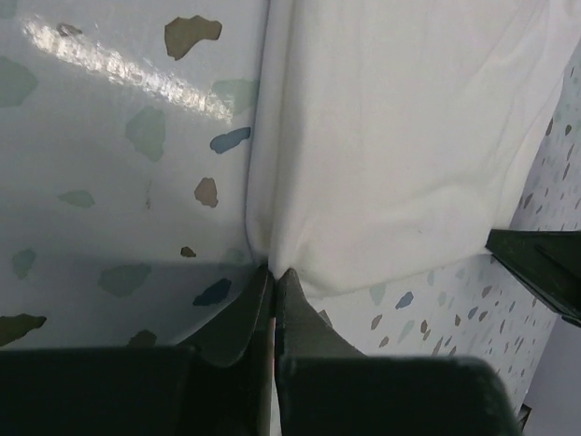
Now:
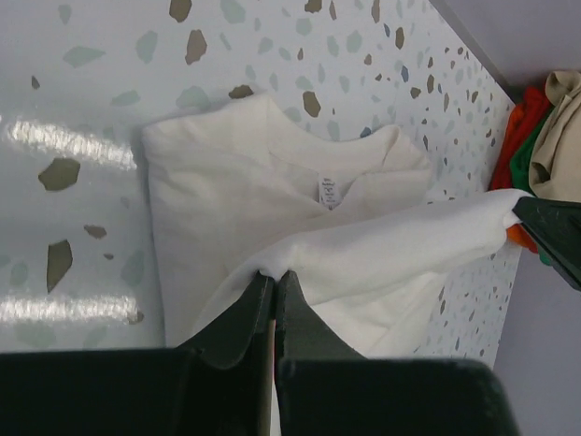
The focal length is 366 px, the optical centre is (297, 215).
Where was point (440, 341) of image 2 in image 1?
[553, 215]
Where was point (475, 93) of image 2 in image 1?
out of view
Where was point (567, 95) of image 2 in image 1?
out of view
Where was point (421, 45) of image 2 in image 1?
out of view
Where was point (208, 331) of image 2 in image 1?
on the gripper
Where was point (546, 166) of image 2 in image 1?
out of view
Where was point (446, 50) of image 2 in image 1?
out of view
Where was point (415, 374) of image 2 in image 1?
on the gripper
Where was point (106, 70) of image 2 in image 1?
out of view
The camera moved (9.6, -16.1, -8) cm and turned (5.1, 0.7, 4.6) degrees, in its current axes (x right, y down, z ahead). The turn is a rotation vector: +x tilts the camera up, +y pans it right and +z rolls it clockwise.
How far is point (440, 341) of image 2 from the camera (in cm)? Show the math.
In image 1: (553, 215)
Lens distortion: small
Corrected for the turn = (553, 215) rotated by (-5.1, -0.7, -4.6) degrees = (547, 227)
Shift in y = 227 - 341 = -114 px
Pixels from centre = 227 - 215 = 12 px
Depth = (focal length * move down - pixels from centre * move ahead) / shift = (366 * (-16.1) - 12 * (-8)) / (-114) = (-5892.6 - (-96)) / (-114) = -5796.6 / (-114) = 50.8 cm
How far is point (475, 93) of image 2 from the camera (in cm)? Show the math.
In image 1: out of view, so can't triangulate
Estimated depth ≈ 45.7 cm
